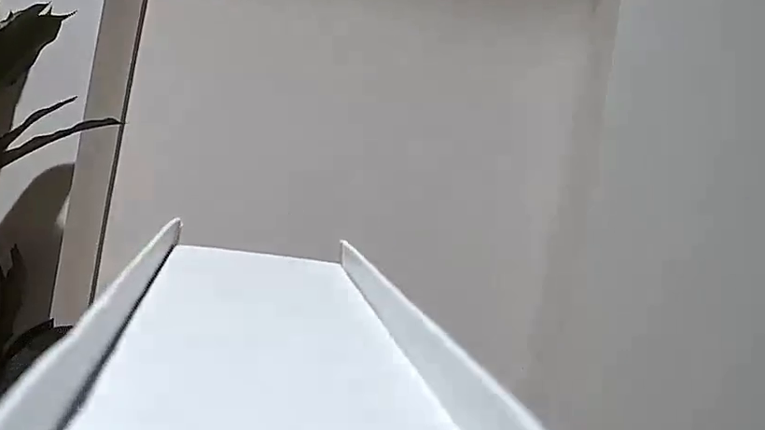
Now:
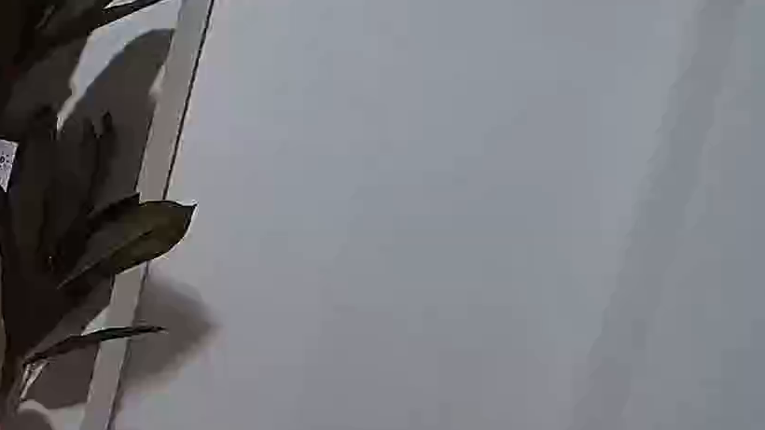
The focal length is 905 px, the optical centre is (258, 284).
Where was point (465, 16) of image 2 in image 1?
[357, 128]
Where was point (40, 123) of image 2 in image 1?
out of view
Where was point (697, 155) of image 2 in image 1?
[579, 243]
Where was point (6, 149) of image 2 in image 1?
out of view
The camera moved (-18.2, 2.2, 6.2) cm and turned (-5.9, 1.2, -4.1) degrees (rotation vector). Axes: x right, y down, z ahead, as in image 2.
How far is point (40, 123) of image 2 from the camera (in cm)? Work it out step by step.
Same point in image 1: out of view, so can't triangulate
Estimated depth ≈ 136.8 cm
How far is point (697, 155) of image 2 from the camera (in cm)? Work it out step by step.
Same point in image 1: (579, 243)
Lens distortion: too large to triangulate
Estimated depth ≈ 131.8 cm
